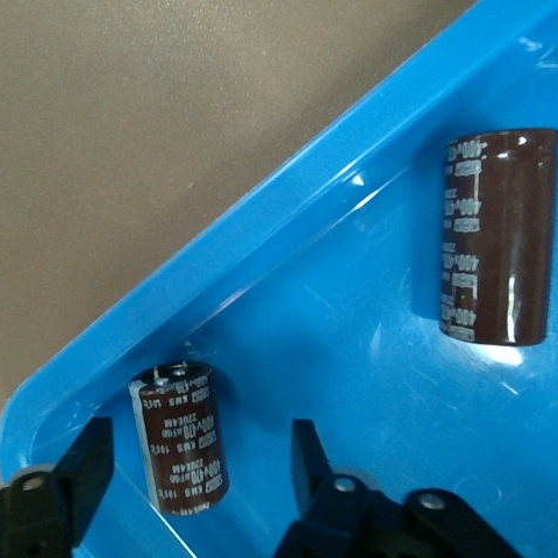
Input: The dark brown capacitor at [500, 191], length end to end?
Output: 6.0cm
